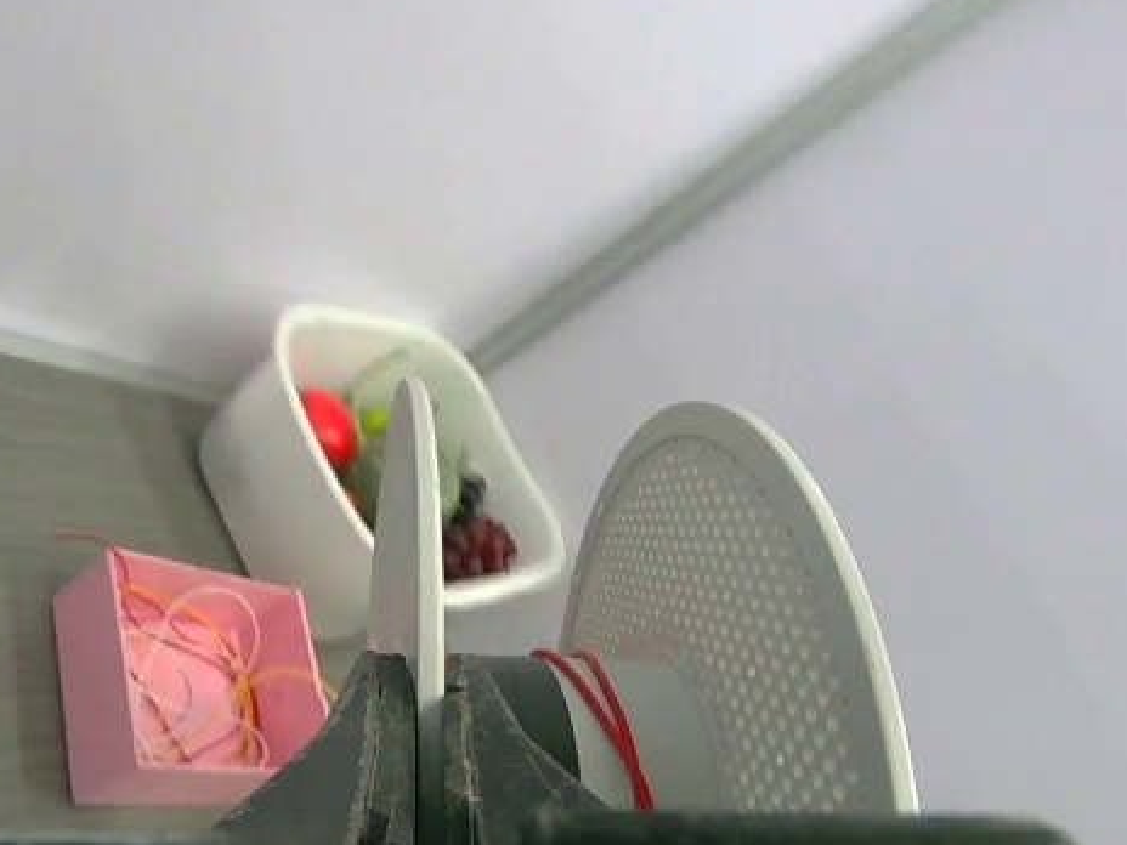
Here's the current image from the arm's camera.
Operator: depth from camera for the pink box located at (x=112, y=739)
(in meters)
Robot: 0.571 meters
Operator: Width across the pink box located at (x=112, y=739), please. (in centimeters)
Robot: 18.0 centimeters
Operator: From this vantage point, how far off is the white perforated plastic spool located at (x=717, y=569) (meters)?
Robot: 0.186 meters
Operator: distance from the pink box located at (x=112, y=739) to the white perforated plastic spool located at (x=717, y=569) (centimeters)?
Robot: 47.3 centimeters
